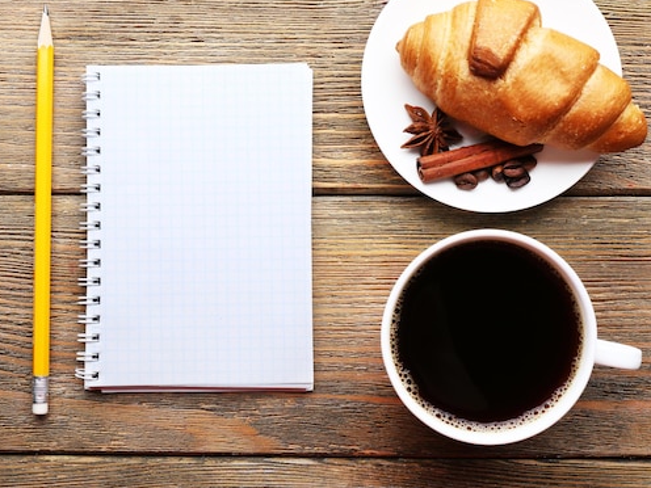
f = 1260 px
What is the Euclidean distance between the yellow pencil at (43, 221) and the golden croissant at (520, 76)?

23.0cm

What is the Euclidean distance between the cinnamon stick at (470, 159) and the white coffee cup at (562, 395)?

11.4cm

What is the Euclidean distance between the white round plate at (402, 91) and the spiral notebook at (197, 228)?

11.6cm

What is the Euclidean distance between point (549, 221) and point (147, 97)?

19.9cm

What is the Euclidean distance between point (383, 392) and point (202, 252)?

10.9cm

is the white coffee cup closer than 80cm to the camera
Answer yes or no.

yes

